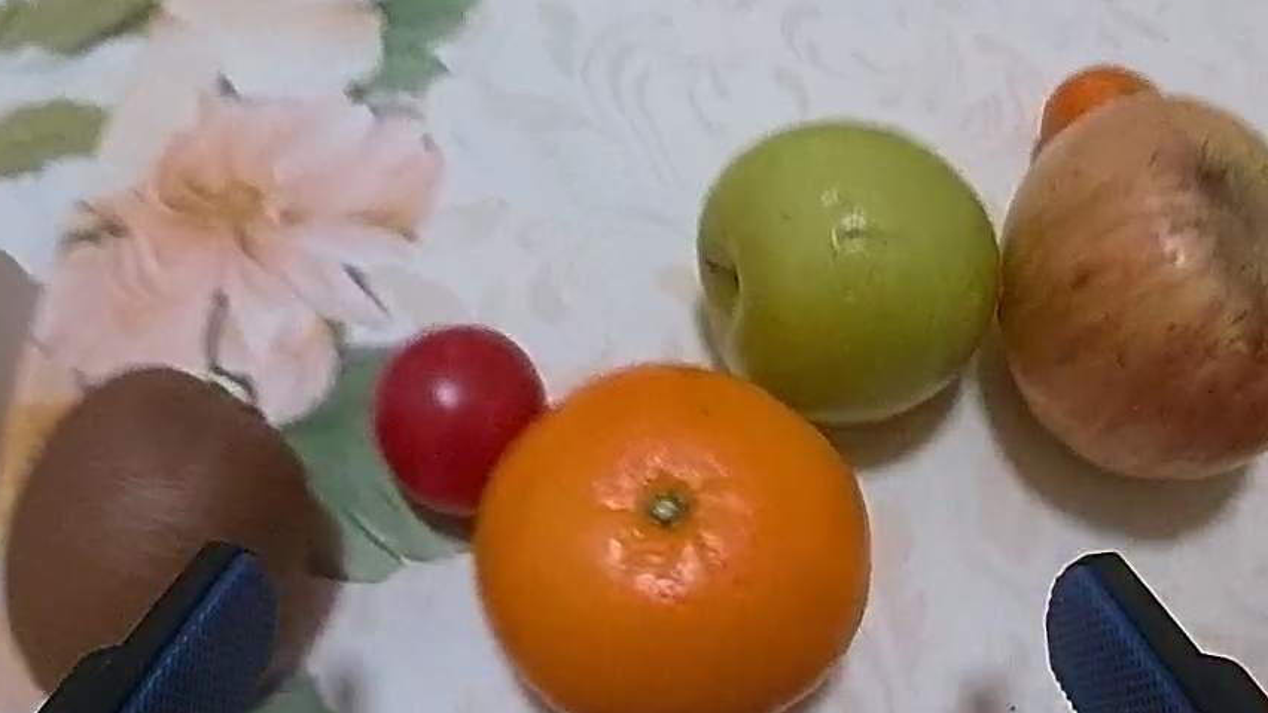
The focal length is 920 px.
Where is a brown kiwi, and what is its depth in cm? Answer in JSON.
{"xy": [155, 465], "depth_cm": 12.4}
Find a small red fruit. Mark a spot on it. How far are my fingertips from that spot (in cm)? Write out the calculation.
Where the fingertips would meet: at (665, 532), depth ~ 13.1 cm
Small red fruit: at (453, 398), depth ~ 14.7 cm
Ahead = object depth - fingertip depth = 14.7 - 13.1 = 1.6 cm
Right of the fingertips ~ -3.5 cm
Down from the fingertips ~ -1.8 cm
Distance = sqrt(ahead**2 + right**2 + down**2) = sqrt(1.6**2 + (-3.5)**2 + (-1.8)**2) = 4.2 cm
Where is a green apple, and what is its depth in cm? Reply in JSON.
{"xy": [841, 244], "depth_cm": 14.2}
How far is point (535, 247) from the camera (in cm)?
19.5
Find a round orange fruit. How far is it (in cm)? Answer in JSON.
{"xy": [668, 539], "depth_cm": 11.6}
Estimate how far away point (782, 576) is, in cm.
11.8
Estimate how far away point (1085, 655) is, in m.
0.097
